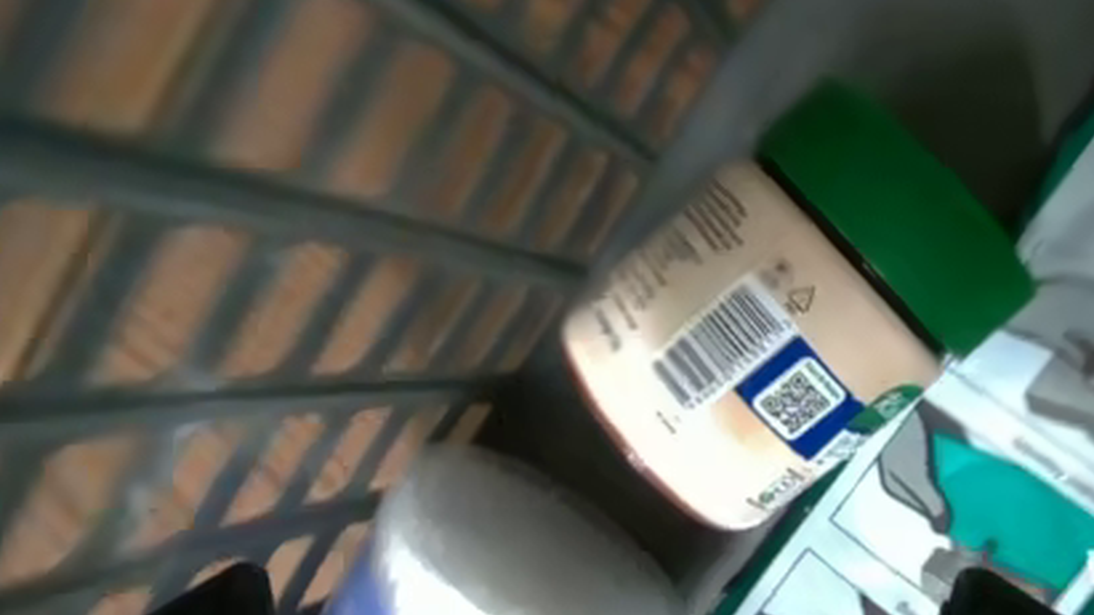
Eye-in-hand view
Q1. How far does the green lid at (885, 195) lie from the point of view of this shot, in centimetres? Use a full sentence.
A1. The green lid at (885, 195) is at a depth of 16.6 centimetres.

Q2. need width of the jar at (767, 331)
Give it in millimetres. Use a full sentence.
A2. The physical width of the jar at (767, 331) comes out to 58 millimetres.

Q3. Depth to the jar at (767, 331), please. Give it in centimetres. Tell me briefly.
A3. The jar at (767, 331) is at a depth of 16.4 centimetres.

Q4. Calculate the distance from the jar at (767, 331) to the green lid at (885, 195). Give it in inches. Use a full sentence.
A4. Measured point to point, the jar at (767, 331) and the green lid at (885, 195) are 1.4 inches apart.

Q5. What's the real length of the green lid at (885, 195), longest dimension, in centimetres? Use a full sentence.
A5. The longest visible dimension of the green lid at (885, 195) is 6.0 centimetres.

